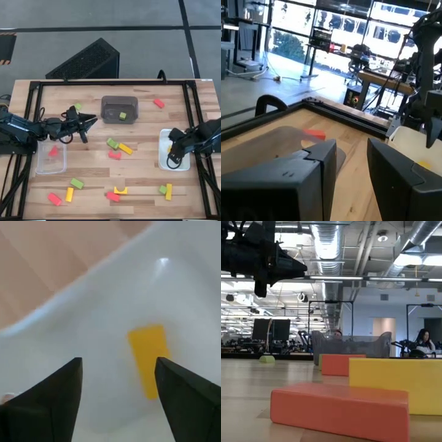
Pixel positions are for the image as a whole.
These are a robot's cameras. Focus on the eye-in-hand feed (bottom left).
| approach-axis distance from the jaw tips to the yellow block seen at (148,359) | 6.8 cm. |
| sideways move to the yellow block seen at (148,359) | Right: 3.4 cm. |
